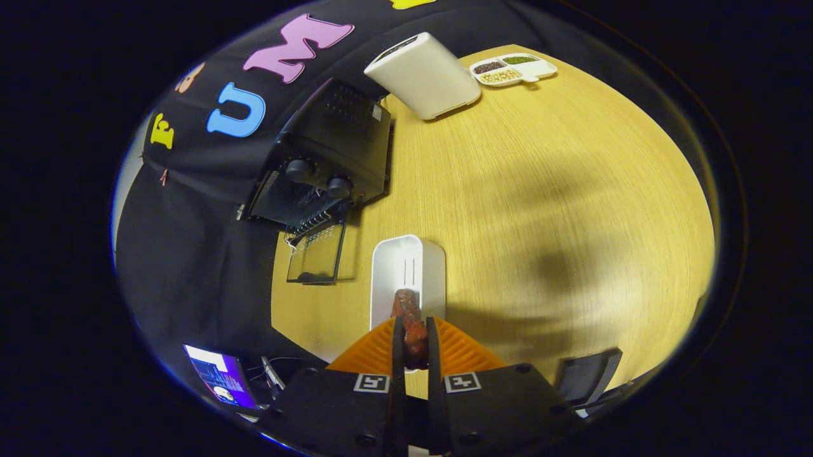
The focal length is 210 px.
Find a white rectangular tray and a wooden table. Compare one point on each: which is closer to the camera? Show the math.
White rectangular tray: pixel (427, 266), depth: about 19.6 cm
Wooden table: pixel (559, 190), depth: about 16.4 cm
Comparison: 16.4 < 19.6
Closer to the camera: wooden table
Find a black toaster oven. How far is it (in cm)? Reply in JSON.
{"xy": [336, 152], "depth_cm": 24.9}
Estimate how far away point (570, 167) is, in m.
0.158
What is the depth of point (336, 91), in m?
0.269
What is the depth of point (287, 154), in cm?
21.1
